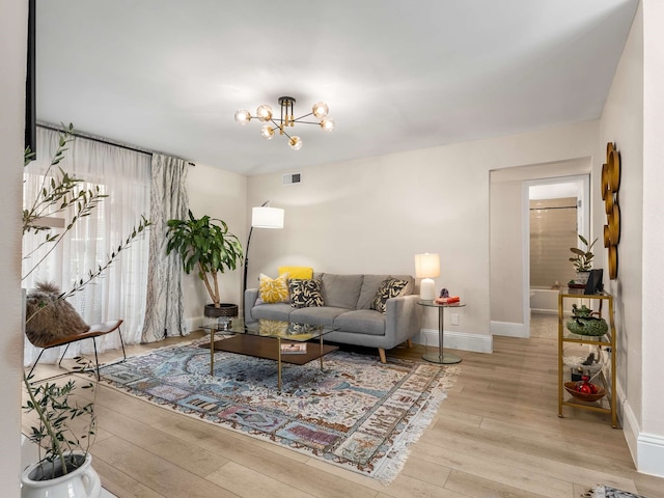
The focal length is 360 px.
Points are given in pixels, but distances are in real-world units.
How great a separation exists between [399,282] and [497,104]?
2081 millimetres

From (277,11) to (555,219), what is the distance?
24.7ft

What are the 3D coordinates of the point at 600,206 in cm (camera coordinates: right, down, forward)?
(268, -42, 363)

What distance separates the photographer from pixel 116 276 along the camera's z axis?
4.43m

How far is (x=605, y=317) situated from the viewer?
11.2ft

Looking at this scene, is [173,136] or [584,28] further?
[173,136]

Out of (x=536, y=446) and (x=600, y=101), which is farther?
(x=600, y=101)

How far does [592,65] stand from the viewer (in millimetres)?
2654

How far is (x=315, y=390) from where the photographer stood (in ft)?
9.75

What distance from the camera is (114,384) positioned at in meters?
3.12

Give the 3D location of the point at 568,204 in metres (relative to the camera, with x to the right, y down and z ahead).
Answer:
(4.90, -0.91, 7.55)

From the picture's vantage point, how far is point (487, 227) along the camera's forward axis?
4.21 m

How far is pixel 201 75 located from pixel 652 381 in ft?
11.4

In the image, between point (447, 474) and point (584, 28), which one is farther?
point (584, 28)

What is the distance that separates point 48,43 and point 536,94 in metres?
3.67

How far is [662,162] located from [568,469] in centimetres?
169

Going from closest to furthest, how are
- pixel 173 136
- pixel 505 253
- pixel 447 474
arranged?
pixel 447 474, pixel 173 136, pixel 505 253

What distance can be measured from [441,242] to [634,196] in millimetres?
2383

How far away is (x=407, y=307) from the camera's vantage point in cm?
394

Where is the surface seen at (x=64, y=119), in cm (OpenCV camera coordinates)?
(-273, -132, 371)

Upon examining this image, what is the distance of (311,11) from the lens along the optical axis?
207cm

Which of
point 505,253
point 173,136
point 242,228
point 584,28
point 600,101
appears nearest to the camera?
point 584,28

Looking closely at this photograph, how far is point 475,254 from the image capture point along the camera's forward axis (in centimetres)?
427
